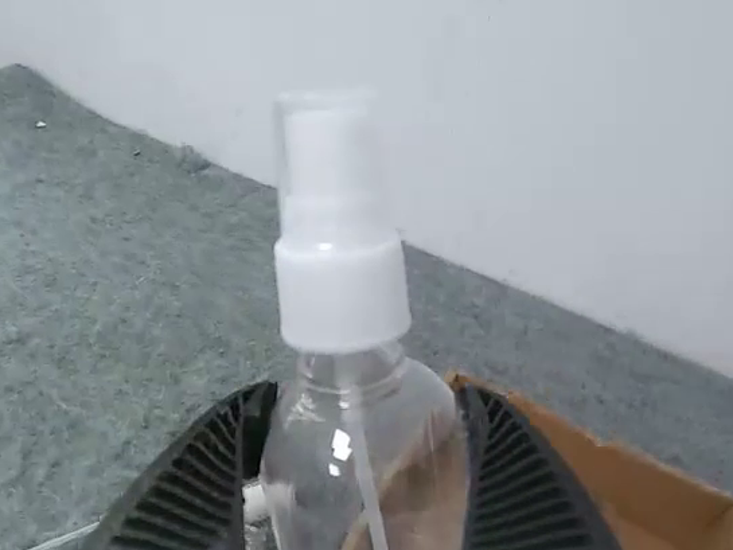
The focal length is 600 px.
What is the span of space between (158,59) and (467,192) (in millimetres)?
306

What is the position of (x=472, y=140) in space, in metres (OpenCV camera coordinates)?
(0.079, -0.100, 0.450)

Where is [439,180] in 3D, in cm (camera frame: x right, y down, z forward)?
(5.8, -7.5, 48.3)

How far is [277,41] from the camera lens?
19.10 inches

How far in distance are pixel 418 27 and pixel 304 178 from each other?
363 millimetres

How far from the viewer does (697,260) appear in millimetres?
418

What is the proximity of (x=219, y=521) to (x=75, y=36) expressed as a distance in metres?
0.621

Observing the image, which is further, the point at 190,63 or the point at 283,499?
the point at 190,63

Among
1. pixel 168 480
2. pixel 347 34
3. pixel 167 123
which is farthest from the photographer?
pixel 167 123

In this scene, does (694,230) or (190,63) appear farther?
(190,63)

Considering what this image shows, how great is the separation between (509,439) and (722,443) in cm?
38.4

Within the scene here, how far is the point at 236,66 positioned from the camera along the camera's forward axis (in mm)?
518

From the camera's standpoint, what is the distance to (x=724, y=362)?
452 mm

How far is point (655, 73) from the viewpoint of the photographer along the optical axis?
1.207 ft

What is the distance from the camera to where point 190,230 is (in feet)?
1.652

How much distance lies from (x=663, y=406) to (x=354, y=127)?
41.2 cm

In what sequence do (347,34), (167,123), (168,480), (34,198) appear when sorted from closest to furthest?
(168,480), (347,34), (34,198), (167,123)

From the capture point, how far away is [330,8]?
1.473 feet

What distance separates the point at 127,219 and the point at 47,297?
0.332ft

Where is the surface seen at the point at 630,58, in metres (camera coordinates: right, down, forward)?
(0.163, -0.134, 0.371)

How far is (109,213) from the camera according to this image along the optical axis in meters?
0.509

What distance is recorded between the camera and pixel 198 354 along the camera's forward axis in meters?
0.405

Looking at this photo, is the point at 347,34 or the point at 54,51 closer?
the point at 347,34
